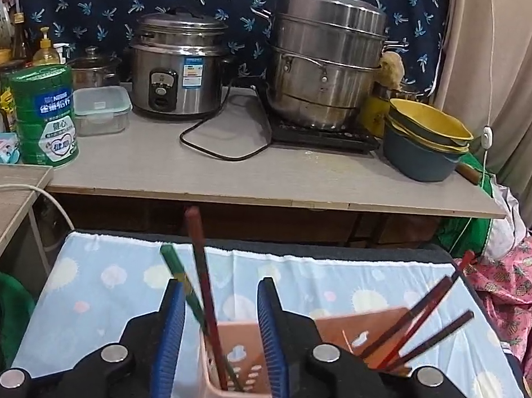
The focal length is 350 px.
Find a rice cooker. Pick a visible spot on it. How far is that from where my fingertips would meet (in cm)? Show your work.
Where the fingertips would meet: pixel (219, 287), depth ≈ 13.1 cm
Rice cooker: pixel (177, 66), depth ≈ 76.9 cm
Ahead = object depth - fingertip depth = 76.9 - 13.1 = 63.8 cm
Right of the fingertips ≈ -10.0 cm
Down from the fingertips ≈ -34.2 cm
Total distance = sqrt(ahead^2 + right^2 + down^2) = sqrt(63.8^2 + (-10.0)^2 + (-34.2)^2) = 73.1 cm
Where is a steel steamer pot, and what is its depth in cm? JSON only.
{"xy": [323, 57], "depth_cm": 68.7}
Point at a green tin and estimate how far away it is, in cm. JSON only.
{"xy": [44, 114], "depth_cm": 56.4}
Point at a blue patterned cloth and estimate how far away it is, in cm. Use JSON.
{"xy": [106, 311], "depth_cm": 39.2}
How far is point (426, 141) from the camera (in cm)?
67.0
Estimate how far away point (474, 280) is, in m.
0.775
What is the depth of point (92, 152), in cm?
69.7
